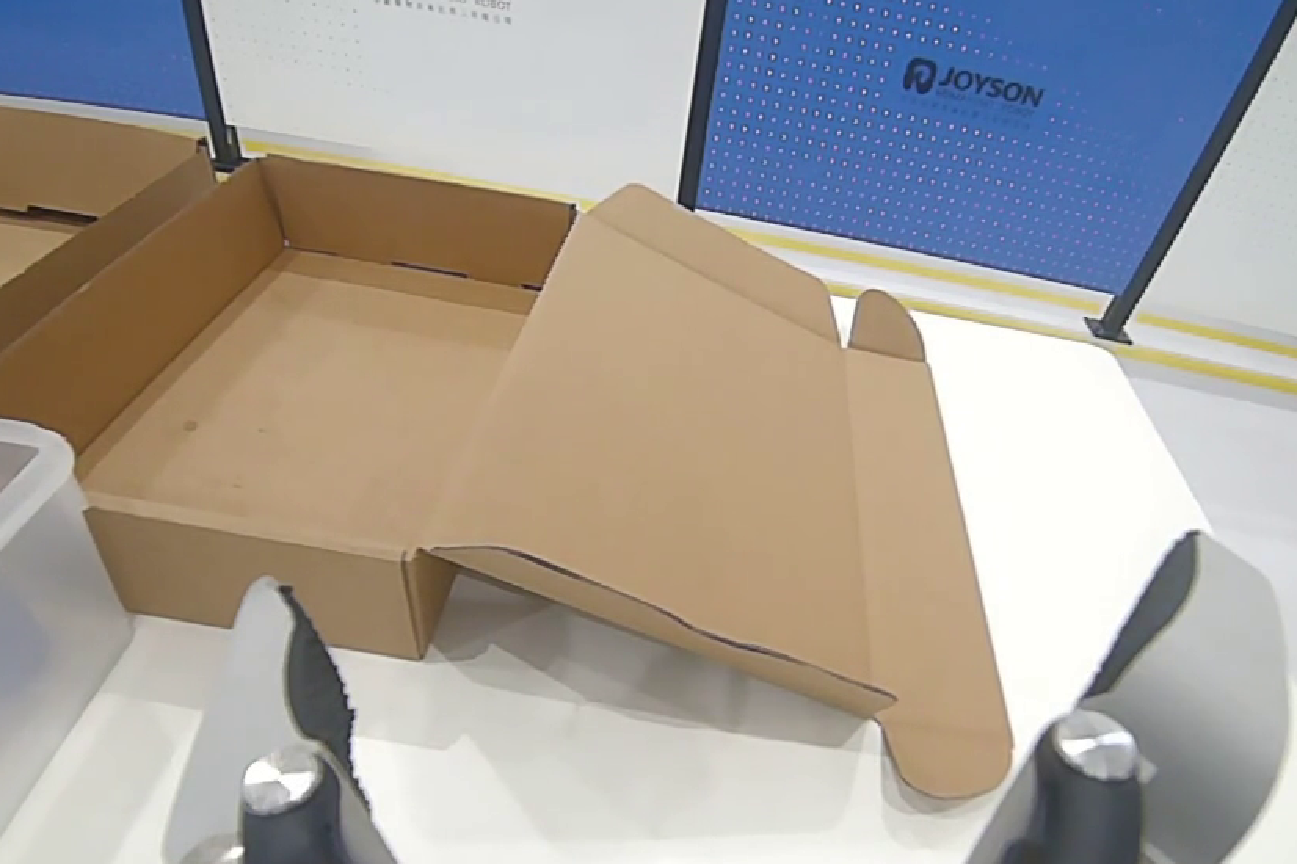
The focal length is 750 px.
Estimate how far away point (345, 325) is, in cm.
47.0
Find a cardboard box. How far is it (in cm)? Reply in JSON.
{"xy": [345, 384], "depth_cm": 43.2}
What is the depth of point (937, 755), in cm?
31.9
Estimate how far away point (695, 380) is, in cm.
42.1
